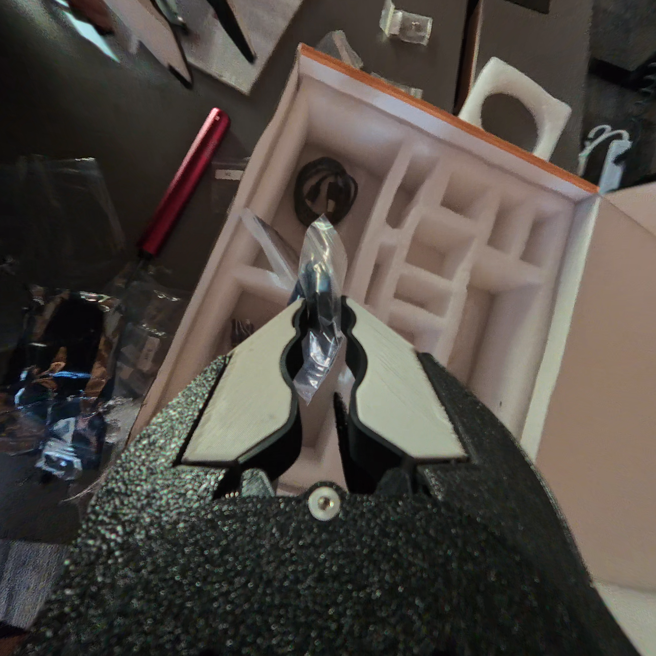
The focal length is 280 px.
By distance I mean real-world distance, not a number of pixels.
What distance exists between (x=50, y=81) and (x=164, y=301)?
0.248m

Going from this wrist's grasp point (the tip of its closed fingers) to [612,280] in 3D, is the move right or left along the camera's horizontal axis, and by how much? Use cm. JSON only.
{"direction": "right", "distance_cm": 26.4}

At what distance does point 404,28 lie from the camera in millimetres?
329

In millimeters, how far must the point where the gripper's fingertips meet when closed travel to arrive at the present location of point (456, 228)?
163

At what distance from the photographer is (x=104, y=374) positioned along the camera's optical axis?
0.768 ft

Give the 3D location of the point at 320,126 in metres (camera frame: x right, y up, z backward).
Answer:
(-0.007, 0.189, -0.257)

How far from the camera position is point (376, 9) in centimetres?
32.9

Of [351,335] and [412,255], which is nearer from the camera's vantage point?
[351,335]

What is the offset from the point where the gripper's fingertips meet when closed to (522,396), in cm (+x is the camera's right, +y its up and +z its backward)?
(17.0, -7.5, -8.6)

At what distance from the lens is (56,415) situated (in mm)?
232

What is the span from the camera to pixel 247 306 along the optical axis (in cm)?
26.2

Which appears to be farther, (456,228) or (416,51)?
(416,51)

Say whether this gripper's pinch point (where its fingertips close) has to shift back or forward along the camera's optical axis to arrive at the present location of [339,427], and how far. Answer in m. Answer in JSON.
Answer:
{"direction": "forward", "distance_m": 0.067}

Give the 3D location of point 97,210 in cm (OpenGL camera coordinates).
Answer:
(-22.3, 11.4, -26.6)

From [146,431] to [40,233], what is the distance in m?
0.313

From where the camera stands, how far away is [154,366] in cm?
25.0

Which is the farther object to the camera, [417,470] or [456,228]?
[456,228]

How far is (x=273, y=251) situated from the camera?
20.6 centimetres

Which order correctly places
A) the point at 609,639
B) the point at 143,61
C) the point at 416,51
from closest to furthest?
1. the point at 609,639
2. the point at 143,61
3. the point at 416,51

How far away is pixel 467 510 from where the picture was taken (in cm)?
5.4

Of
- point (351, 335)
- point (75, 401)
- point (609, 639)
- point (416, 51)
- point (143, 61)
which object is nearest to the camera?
point (609, 639)

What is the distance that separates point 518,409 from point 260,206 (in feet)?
0.911

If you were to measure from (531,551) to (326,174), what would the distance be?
31.1 centimetres

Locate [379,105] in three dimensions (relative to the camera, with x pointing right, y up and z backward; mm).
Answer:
(44, 192, -237)

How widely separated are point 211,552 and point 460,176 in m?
0.303

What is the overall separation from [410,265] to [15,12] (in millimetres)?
461

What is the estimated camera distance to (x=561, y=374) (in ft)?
0.751
